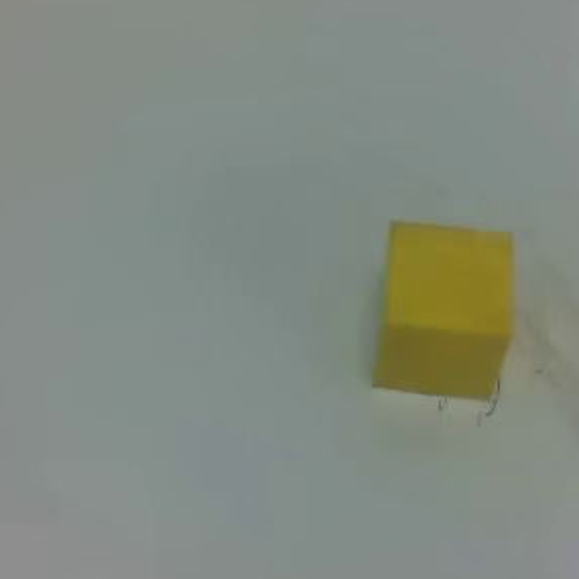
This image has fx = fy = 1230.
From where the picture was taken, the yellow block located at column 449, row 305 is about 36.6 cm away.
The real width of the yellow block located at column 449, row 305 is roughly 3.8 cm.
